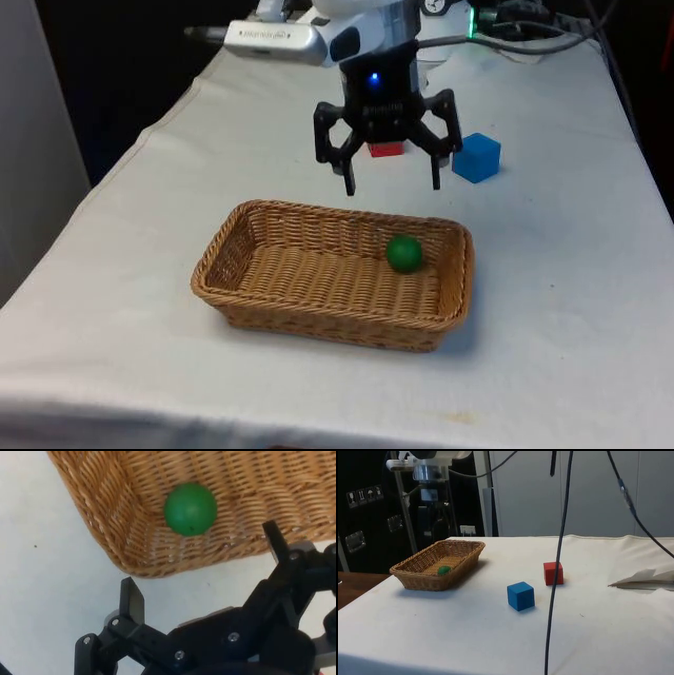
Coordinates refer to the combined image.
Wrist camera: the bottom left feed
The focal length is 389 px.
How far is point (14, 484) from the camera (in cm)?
36.8
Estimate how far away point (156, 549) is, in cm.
35.3
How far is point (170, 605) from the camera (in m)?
0.452
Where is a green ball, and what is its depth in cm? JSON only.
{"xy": [190, 509], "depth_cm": 30.8}
